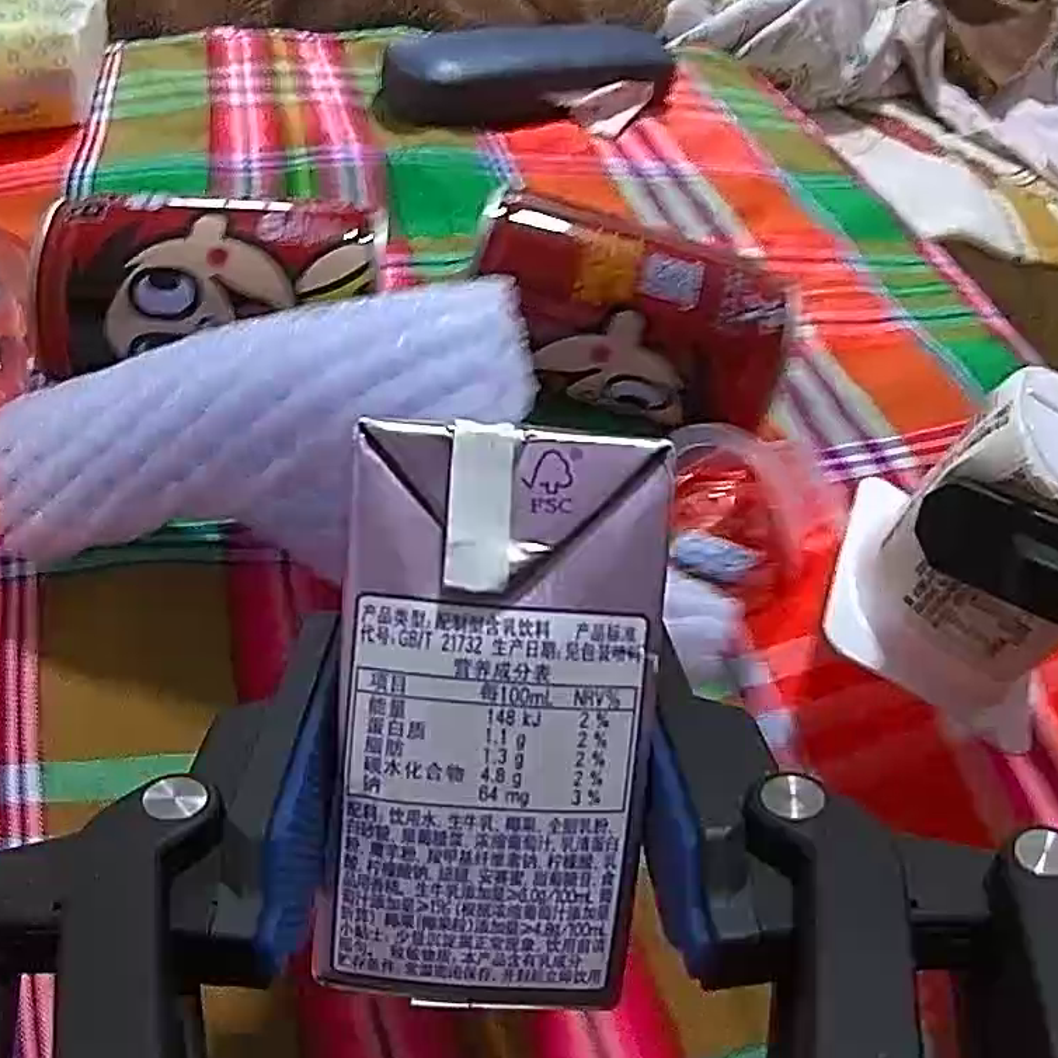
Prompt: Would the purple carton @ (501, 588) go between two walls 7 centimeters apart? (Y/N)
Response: Y

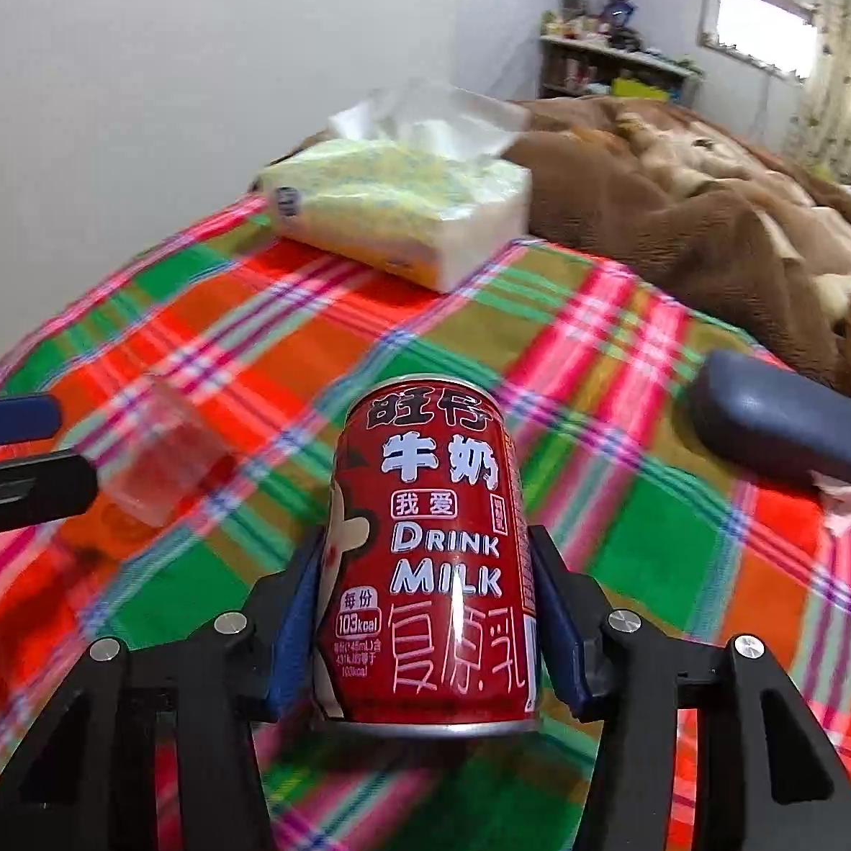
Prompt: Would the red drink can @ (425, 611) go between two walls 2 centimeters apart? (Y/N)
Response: N

